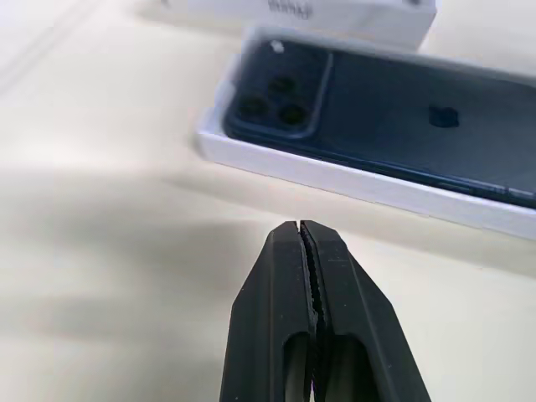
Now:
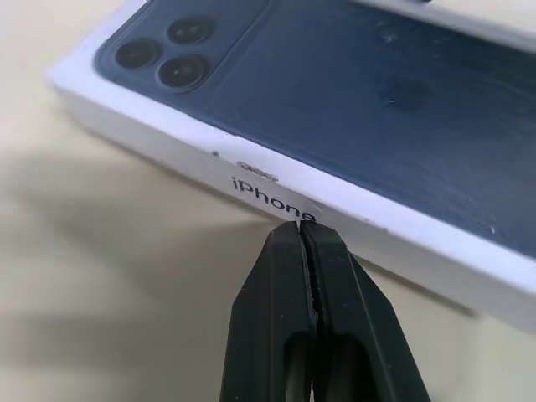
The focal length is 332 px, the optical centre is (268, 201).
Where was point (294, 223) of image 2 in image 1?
on the gripper
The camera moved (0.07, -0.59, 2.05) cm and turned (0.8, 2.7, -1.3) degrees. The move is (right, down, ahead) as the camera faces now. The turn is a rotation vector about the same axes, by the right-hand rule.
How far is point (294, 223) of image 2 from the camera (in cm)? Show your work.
Same point in image 1: it moves with the camera, so can't triangulate
Depth by eye ≈ 8.7 cm
